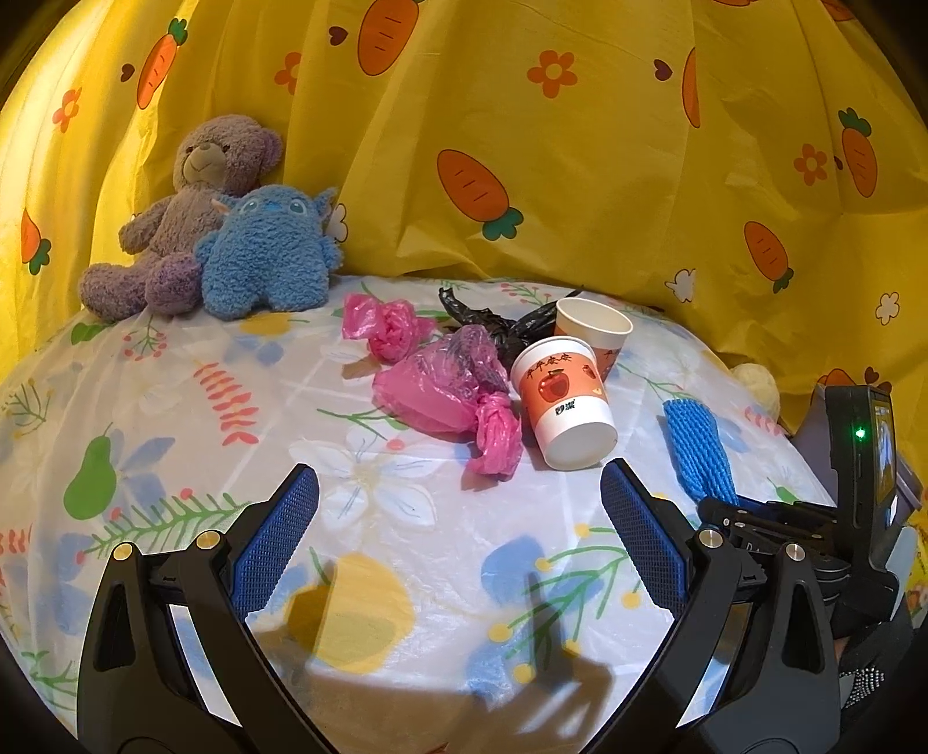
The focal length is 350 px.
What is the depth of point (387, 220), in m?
0.414
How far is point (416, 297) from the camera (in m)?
0.441
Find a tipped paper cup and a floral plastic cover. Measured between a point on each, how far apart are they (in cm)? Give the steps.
Tipped paper cup: at (565, 406), depth ≈ 21.9 cm
Floral plastic cover: at (174, 464), depth ≈ 17.8 cm
Difference across the image ≈ 26.7 cm
Depth difference = 21.9 − 17.8 = 4.1 cm
Distance = √(difference across the image² + depth difference²) = √(26.7² + 4.1²) = 27.0 cm
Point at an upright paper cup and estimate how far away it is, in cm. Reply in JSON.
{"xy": [591, 334], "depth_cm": 26.5}
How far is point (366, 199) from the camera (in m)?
0.402
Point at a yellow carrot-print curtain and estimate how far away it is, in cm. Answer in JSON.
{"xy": [579, 145], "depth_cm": 39.3}
